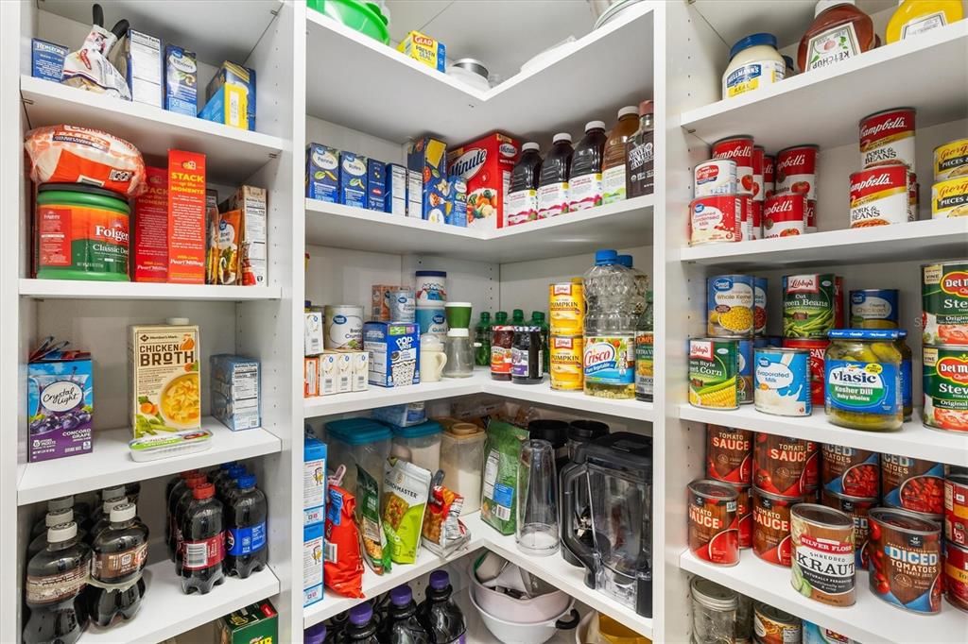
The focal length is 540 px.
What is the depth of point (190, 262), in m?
0.800
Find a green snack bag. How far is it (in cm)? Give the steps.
Pixel: (501, 476)
Edges: (499, 532), (503, 421)
Apparent size = sqrt((503 - 499)^2 + (532 - 421)^2) = 111 px
True size: about 23.2 cm
Distance from the camera = focal length * true size / apparent size = 540 * 23.2 / 111 = 112.9 cm
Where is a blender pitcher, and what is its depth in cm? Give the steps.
Pixel: (613, 517)
Edges: (606, 438), (626, 604)
Apparent size = sqrt((626 - 606)^2 + (604 - 438)^2) = 167 px
True size: about 29.3 cm
Distance from the camera = focal length * true size / apparent size = 540 * 29.3 / 167 = 94.7 cm
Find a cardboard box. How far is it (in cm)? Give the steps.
Pixel: (186, 217)
Edges: (186, 152), (187, 283)
Apparent size = sqrt((187 - 186)^2 + (283 - 152)^2) = 131 px
True size: about 19.6 cm
Distance from the camera = focal length * true size / apparent size = 540 * 19.6 / 131 = 80.8 cm
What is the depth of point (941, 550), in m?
0.716
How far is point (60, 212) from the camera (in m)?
0.702
